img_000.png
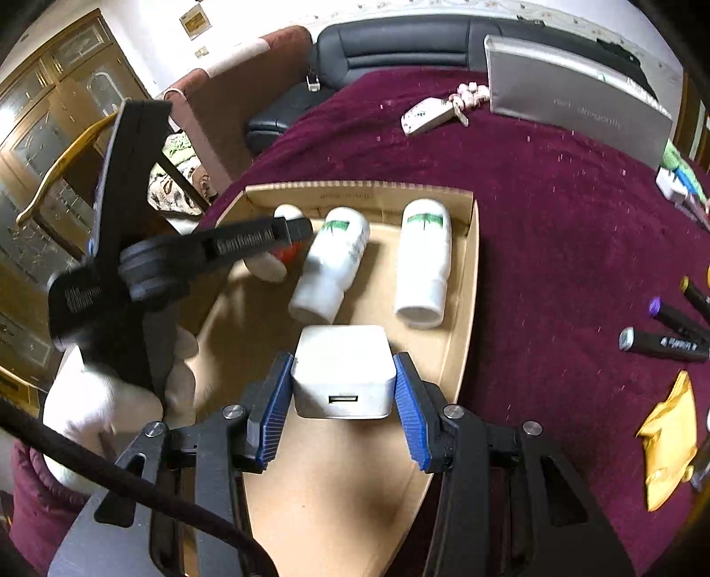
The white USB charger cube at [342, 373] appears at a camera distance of eleven centimetres.
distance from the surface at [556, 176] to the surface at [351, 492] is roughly thirty-one centimetres
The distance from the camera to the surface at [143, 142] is eight centimetres.
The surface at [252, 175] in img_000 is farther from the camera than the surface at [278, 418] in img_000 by twenty-one centimetres.
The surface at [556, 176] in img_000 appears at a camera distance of nineteen centimetres.
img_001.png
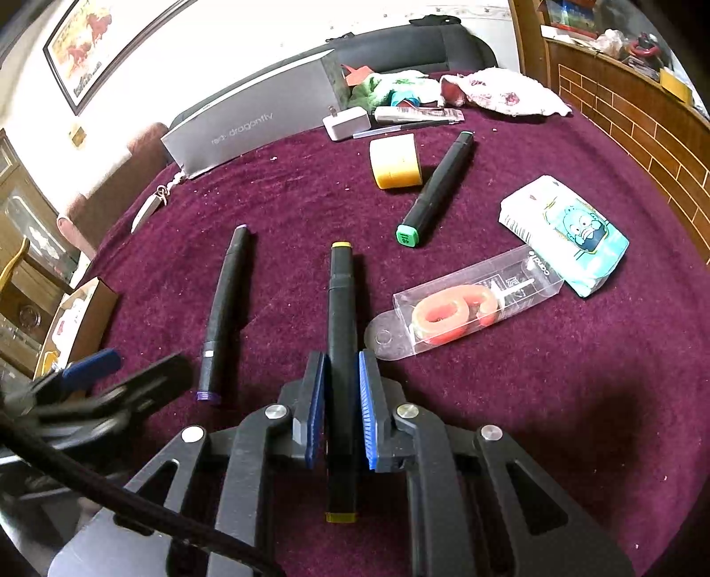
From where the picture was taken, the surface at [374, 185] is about twenty-one centimetres away.
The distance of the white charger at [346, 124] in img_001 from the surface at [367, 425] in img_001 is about thirty centimetres.
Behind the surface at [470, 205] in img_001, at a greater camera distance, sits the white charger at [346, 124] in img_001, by ten centimetres.
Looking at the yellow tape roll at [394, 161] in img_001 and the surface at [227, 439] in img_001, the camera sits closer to the surface at [227, 439] in img_001.
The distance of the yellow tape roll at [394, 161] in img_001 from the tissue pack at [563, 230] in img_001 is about twelve centimetres.
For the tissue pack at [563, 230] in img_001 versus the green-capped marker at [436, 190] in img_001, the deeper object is the green-capped marker.
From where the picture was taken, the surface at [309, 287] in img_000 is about sixteen centimetres away.
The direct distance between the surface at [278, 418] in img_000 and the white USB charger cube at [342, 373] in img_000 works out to three centimetres.
